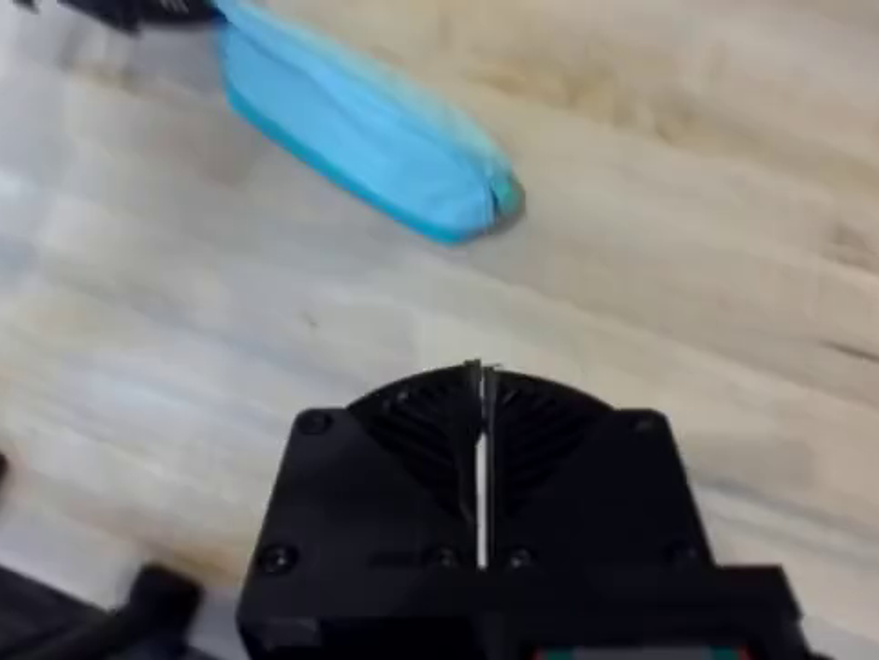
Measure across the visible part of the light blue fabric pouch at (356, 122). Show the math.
Actual size ~ 23.5 cm
Opposite edges: (222, 42), (509, 214)
Size in the image = sqrt((509 - 222)**2 + (214 - 42)**2) = 335 px
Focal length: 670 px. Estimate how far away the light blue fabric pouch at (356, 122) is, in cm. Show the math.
Distance = focal length * actual size / size in the image = 670 * 23.5 / 335 = 47.0 cm
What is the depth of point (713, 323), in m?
0.479
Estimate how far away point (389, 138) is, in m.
0.431
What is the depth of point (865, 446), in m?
0.461
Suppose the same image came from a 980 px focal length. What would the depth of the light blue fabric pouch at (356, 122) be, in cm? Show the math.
Distance = focal length * actual size / size in the image = 980 * 23.5 / 335 = 68.7 cm
